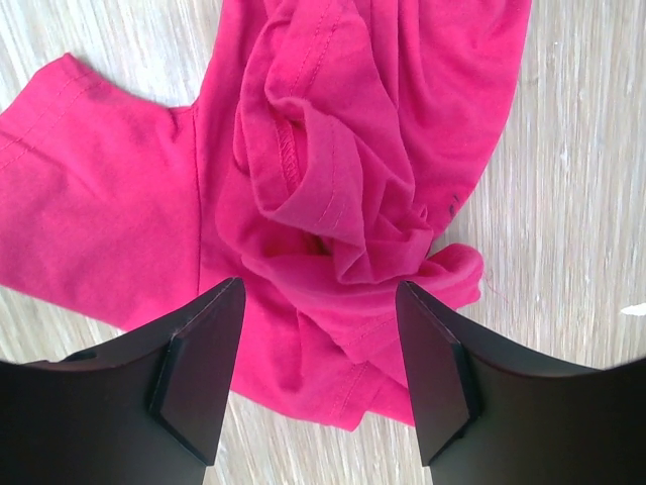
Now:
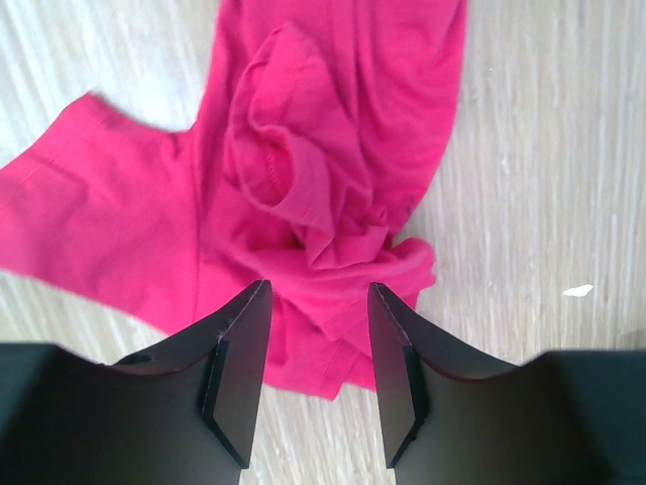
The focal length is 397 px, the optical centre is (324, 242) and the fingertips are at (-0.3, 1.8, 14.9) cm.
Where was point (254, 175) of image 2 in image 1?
[271, 160]
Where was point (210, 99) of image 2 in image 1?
[218, 66]
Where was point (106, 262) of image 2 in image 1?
[87, 263]
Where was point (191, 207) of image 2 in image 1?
[192, 200]
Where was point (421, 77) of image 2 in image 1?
[475, 48]
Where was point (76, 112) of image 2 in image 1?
[51, 78]
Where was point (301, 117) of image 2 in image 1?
[330, 91]
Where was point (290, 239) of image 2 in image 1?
[313, 244]
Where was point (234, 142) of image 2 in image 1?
[246, 120]
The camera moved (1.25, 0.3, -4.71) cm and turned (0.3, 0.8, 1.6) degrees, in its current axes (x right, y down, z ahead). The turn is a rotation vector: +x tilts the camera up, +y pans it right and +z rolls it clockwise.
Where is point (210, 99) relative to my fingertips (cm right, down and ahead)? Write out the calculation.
In image 1: (218, 66)
Lens distortion: small
Without the rotation = (218, 66) rotated by (-0.3, -0.8, -1.6) degrees = (207, 71)
Shift in y = 71 - 99 = -28 px
Pixels from centre = 71 - 242 = -171 px
Depth = (focal length * move down - pixels from centre * move ahead) / shift = (397 * 0.3 - (-171) * (-4.71)) / (-28) = (119.1 - 805.41) / (-28) = -686.31 / (-28) = 24.5 cm
Right of the camera = (x - centre x) * depth / focal length = (210 - 324) * 24.5 / 397 = -7.0 cm
Down from the camera = (y - centre y) * depth / focal length = (99 - 242) * 24.5 / 397 = -8.8 cm
Offset = (right, down, depth) - fingertips = (-7.0, -8.8, 24.5) - (-0.3, 1.8, 14.9) = (-6.7, -10.6, 9.6) cm
Between the fingers? no
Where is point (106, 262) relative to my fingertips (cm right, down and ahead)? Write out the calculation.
In image 1: (87, 263)
Lens distortion: small
Without the rotation = (87, 263) rotated by (-0.3, -0.8, -1.6) degrees = (80, 272)
Shift in x = 80 - 106 = -26 px
Pixels from centre = 80 - 324 = -244 px
Depth = (focal length * move right - pixels from centre * move ahead) / shift = (397 * 1.25 - (-244) * (-4.71)) / (-26) = (496.25 - 1149.24) / (-26) = -652.99 / (-26) = 25.1 cm
Right of the camera ≈ -13.9 cm
Down from the camera ≈ 1.3 cm
Offset = (right, down, depth) - fingertips = (-13.9, 1.3, 25.1) - (-0.3, 1.8, 14.9) = (-13.6, -0.5, 10.2) cm
Between the fingers? no
